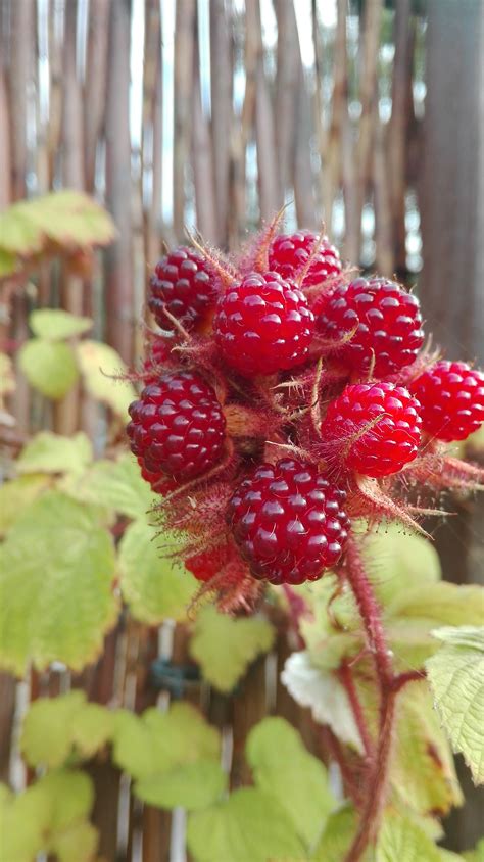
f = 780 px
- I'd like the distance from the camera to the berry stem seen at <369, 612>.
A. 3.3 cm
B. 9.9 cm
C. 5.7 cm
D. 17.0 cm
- B. 9.9 cm
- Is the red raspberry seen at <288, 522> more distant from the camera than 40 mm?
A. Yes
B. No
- A. Yes
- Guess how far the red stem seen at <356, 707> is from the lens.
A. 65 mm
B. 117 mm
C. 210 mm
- B. 117 mm
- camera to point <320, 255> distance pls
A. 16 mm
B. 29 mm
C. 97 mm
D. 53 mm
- C. 97 mm
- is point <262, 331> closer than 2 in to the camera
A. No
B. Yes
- A. No
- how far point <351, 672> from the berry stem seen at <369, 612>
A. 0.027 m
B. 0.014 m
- A. 0.027 m
